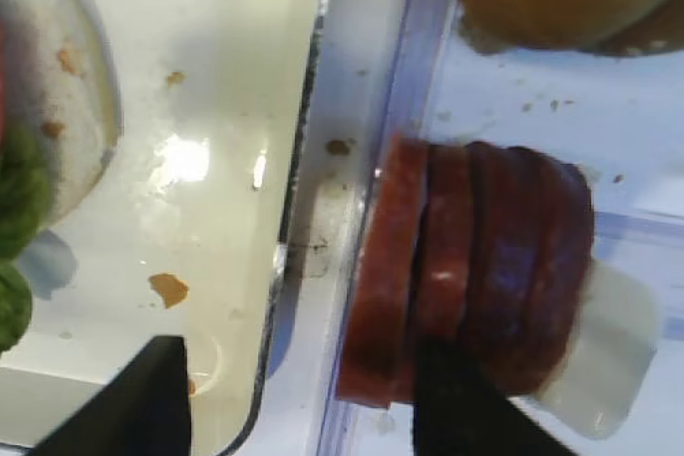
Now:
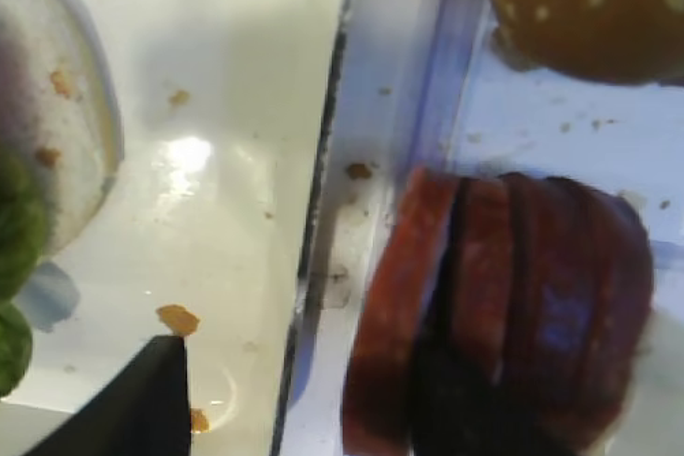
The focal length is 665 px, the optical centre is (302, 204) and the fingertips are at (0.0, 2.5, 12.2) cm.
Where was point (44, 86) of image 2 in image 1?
[51, 64]
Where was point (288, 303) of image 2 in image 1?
[270, 268]
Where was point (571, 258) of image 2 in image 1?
[520, 210]
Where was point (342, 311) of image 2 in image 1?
[321, 279]
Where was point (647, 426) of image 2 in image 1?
[589, 365]
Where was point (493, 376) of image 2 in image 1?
[458, 315]
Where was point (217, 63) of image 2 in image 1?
[210, 45]
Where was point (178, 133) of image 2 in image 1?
[173, 111]
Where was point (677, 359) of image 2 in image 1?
[615, 304]
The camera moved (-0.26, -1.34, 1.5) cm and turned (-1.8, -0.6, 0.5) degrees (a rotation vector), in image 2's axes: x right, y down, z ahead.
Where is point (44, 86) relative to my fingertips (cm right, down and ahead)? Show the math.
In image 1: (51, 64)
Lens distortion: small
Without the rotation = (51, 64) rotated by (1.8, 0.6, -0.5) degrees = (56, 45)
Disparity in y = 45 - 86 = -41 px
Pixels from centre = 45 - 204 = -159 px
Depth = (focal length · move down - pixels from centre · move ahead) / disparity = (665 · (-1.34) - (-159) · 1.5) / (-41) = (-891.1 - (-238.5)) / (-41) = -652.6 / (-41) = 15.9 cm
Right of the camera = (x - centre x) · depth / focal length = (44 - 302) · 15.9 / 665 = -6.2 cm
Down from the camera = (y - centre y) · depth / focal length = (86 - 204) · 15.9 / 665 = -2.8 cm
Offset = (right, down, depth) - fingertips = (-6.2, -2.8, 15.9) - (0.0, 2.5, 12.2) = (-6.2, -5.3, 3.7) cm
Would the fingertips close on that exact spot? no
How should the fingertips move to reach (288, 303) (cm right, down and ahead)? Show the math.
In image 1: (270, 268)
Lens distortion: small
Without the rotation = (270, 268) rotated by (1.8, 0.6, -0.5) degrees = (278, 247)
Disparity in y = 247 - 303 = -56 px
Pixels from centre = 247 - 204 = 43 px
Depth = (focal length · move down - pixels from centre · move ahead) / disparity = (665 · (-1.34) - 43 · 1.5) / (-56) = (-891.1 - 64.5) / (-56) = -955.6 / (-56) = 17.1 cm
Right of the camera = (x - centre x) · depth / focal length = (288 - 302) · 17.1 / 665 = -0.4 cm
Down from the camera = (y - centre y) · depth / focal length = (303 - 204) · 17.1 / 665 = 2.5 cm
Offset = (right, down, depth) - fingertips = (-0.4, 2.5, 17.1) - (0.0, 2.5, 12.2) = (-0.4, 0.0, 4.9) cm
Would the fingertips close on that exact spot? no
